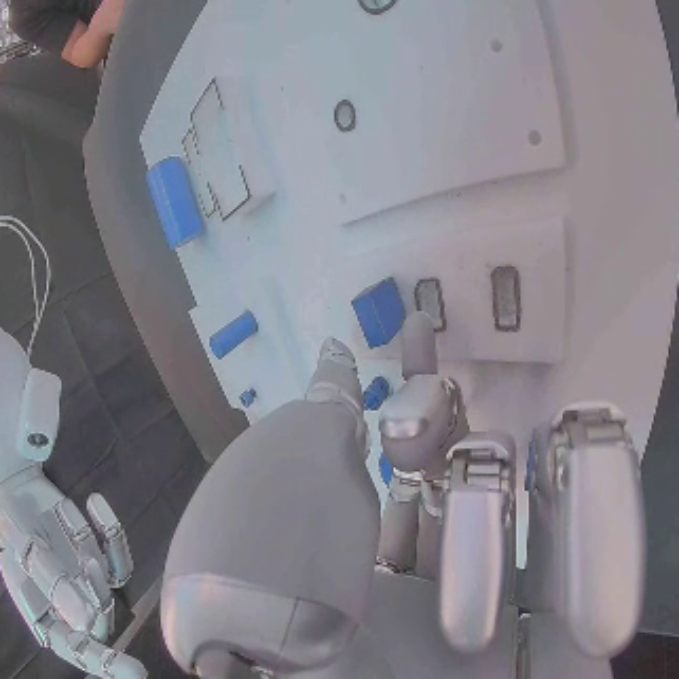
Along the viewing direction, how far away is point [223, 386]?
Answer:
Point [223, 386] sits about 327 millimeters away.
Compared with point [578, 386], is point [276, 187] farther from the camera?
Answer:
Yes.
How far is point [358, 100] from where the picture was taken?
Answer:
123 millimeters from the camera.
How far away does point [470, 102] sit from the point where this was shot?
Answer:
Approximately 95 millimeters.
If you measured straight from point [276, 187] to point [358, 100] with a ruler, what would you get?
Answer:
I'd say 76 millimeters.
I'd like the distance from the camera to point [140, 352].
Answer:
Somewhere near 981 millimeters.
